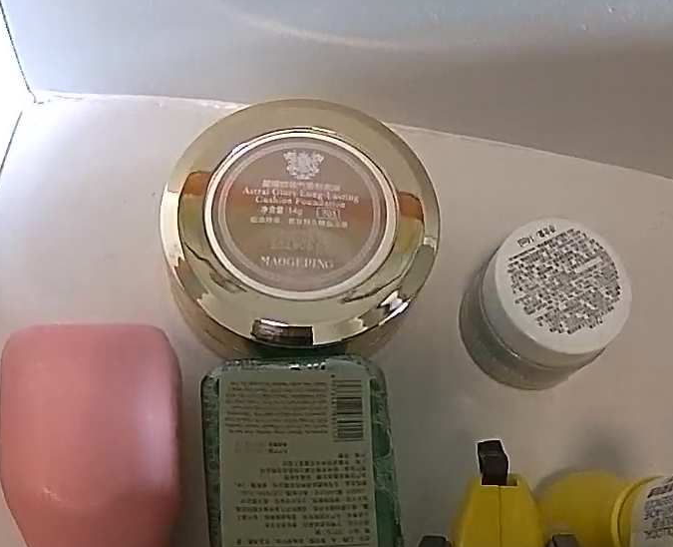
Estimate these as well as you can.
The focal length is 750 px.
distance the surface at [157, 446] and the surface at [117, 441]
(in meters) ~0.009 meters
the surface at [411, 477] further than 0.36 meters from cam nope
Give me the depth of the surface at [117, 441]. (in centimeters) ~14.6 centimeters
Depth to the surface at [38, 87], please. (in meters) ~0.224 meters
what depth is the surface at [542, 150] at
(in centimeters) ~23.7 centimeters
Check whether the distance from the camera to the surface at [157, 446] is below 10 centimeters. nope
